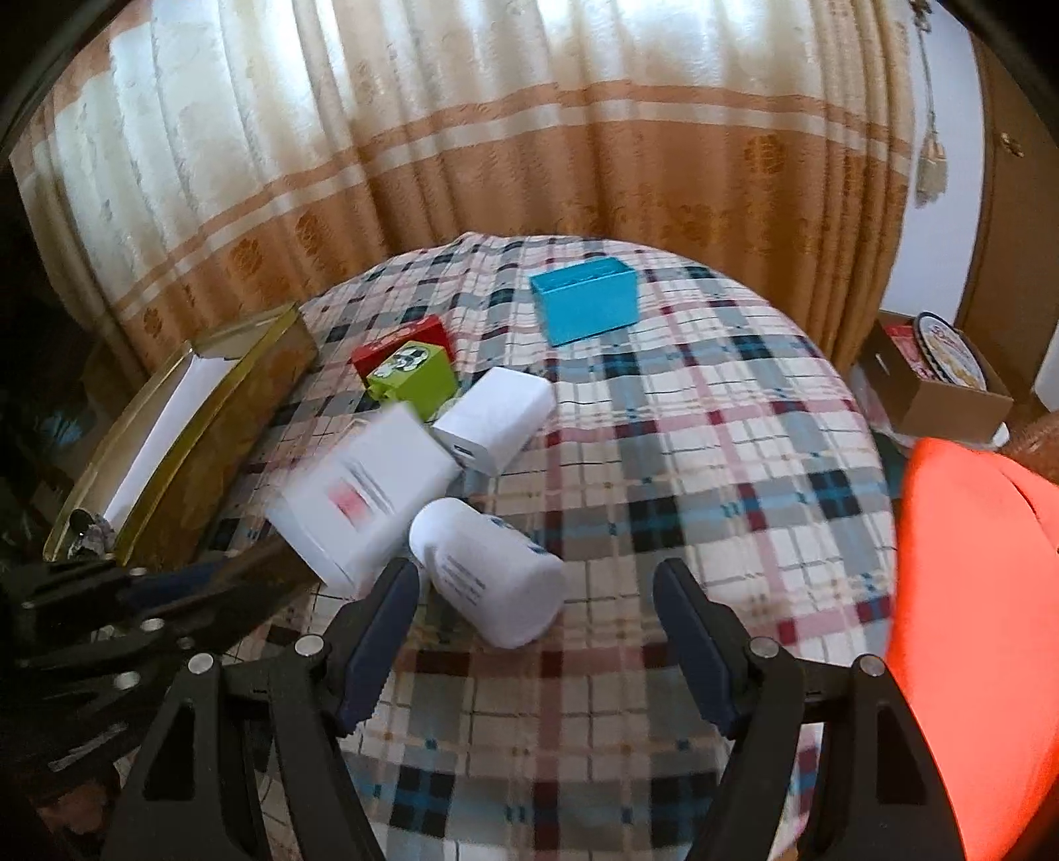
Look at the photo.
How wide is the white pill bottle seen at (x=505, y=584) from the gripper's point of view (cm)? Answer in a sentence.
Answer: For the white pill bottle seen at (x=505, y=584), the width is 3.2 centimetres.
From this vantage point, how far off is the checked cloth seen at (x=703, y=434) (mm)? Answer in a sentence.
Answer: From where the picture was taken, the checked cloth seen at (x=703, y=434) is about 177 millimetres away.
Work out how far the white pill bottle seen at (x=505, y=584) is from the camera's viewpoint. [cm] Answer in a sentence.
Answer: The camera is separated from the white pill bottle seen at (x=505, y=584) by 11.3 centimetres.
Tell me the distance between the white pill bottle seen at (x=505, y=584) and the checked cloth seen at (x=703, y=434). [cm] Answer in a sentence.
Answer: Measured point to point, the white pill bottle seen at (x=505, y=584) and the checked cloth seen at (x=703, y=434) are 11.7 centimetres apart.
